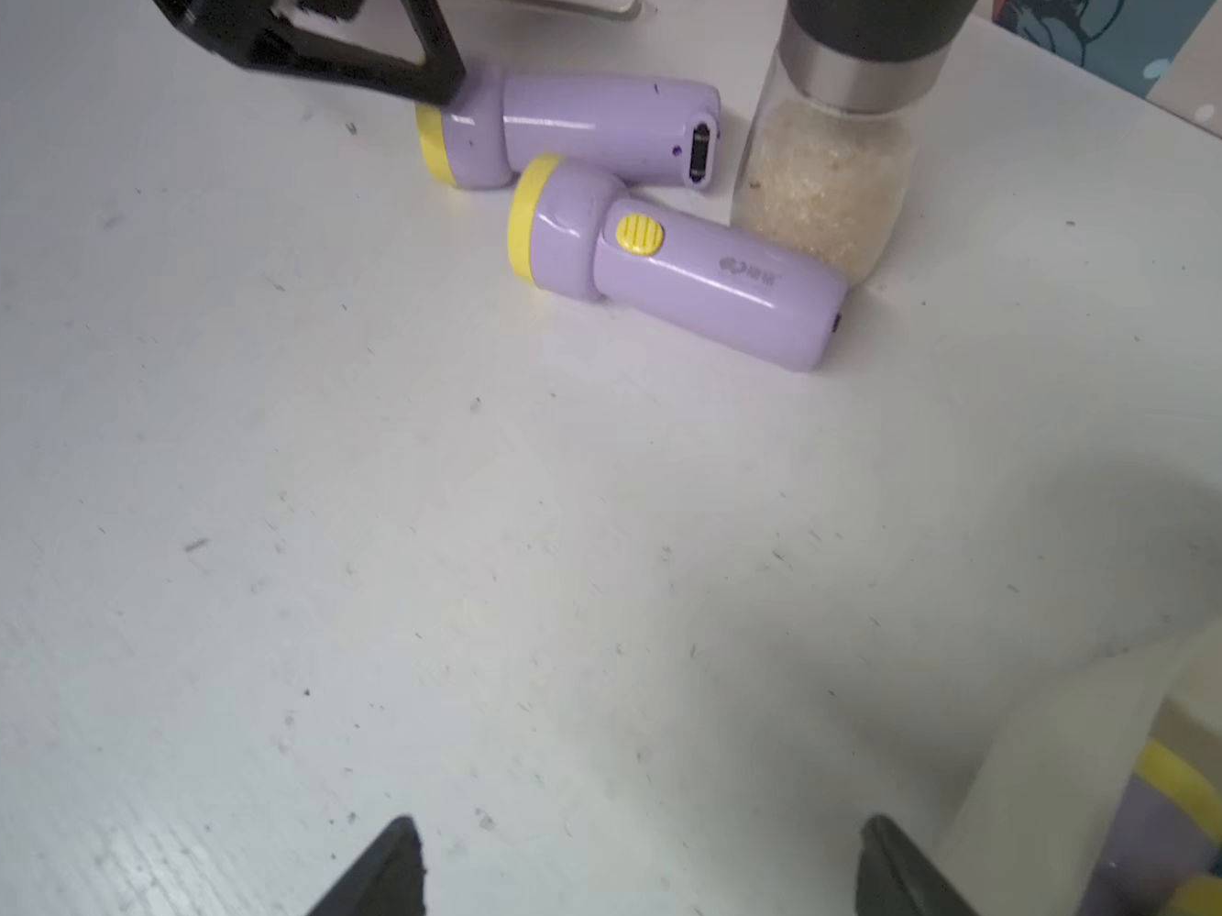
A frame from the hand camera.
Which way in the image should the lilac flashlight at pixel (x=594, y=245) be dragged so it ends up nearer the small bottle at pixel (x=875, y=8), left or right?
right

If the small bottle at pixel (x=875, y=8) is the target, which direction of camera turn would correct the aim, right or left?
right

